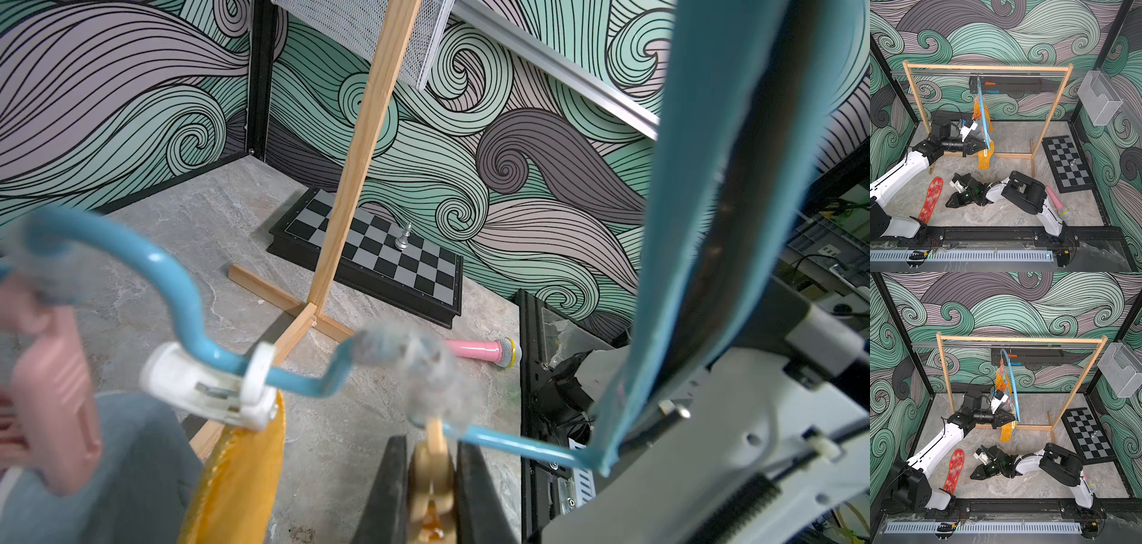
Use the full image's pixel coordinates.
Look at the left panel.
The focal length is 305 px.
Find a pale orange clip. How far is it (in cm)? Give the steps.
Location: (431, 476)
Edges: (409, 480), (456, 480)
Size in the image = 456 - 409 = 47 px
True size: about 1.1 cm
Distance = focal length * true size / size in the image = 305 * 1.1 / 47 = 7.1 cm
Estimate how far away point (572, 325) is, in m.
0.763
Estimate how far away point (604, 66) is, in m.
0.527
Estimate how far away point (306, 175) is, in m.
0.761
